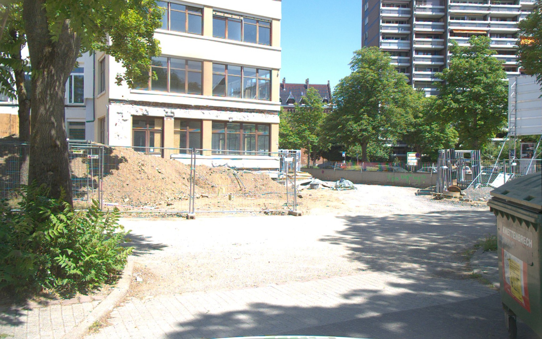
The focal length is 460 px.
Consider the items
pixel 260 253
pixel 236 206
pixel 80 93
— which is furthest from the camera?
pixel 80 93

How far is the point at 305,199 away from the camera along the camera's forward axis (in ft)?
71.1

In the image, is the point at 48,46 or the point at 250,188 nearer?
the point at 48,46

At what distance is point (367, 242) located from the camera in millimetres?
9618

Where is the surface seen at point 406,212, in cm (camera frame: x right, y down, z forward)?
(478, 159, 1657)

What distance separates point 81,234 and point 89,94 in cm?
3324

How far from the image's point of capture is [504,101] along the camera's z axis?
33.9 metres

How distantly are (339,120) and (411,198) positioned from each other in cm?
2357

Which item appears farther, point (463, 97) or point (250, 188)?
point (463, 97)

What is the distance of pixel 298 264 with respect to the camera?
7.49m

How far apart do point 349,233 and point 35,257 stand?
24.9ft

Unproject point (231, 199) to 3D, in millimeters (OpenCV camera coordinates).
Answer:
(-1905, 1357, 19782)

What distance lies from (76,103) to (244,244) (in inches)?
1221

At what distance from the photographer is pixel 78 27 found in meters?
5.23

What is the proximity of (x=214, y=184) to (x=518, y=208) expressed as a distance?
1992cm

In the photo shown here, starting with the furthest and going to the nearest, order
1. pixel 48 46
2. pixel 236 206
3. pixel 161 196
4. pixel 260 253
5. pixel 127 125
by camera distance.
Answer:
1. pixel 127 125
2. pixel 161 196
3. pixel 236 206
4. pixel 260 253
5. pixel 48 46

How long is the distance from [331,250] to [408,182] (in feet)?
97.2

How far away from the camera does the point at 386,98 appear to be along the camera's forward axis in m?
45.4

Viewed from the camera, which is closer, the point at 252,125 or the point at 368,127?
the point at 252,125

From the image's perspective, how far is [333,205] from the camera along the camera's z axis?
1879cm

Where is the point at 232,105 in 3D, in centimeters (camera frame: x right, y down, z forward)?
(-329, -451, 3508)

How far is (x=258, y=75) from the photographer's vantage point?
36452 mm

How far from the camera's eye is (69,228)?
5.50 m
